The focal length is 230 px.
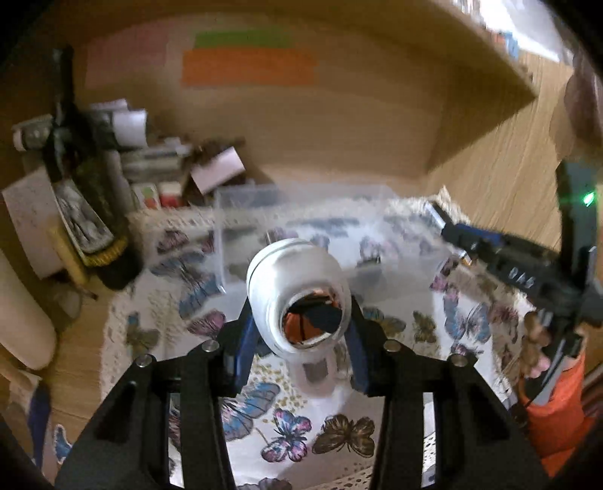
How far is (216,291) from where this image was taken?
0.241m

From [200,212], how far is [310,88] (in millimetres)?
259

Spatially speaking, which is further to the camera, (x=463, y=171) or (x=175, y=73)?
(x=463, y=171)

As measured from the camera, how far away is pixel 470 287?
29.5cm

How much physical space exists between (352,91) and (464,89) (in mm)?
260

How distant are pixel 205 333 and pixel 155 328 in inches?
2.30

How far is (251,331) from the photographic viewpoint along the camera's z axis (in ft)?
0.315

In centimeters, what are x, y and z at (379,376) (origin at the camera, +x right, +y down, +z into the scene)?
(2.7, 4.6, 6.7)

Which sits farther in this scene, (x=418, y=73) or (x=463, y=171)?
(x=463, y=171)

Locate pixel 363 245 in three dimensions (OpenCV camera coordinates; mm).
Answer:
(94, 4, 341)

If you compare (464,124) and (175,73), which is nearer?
(175,73)

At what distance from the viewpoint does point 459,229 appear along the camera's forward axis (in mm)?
174

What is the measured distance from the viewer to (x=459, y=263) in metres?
0.336

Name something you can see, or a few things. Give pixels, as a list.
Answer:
- clear plastic storage bin (233,200)

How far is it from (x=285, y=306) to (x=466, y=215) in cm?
46.7

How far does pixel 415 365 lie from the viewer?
0.209 feet

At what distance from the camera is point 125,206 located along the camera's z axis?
22.3cm

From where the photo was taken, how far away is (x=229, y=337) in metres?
0.086
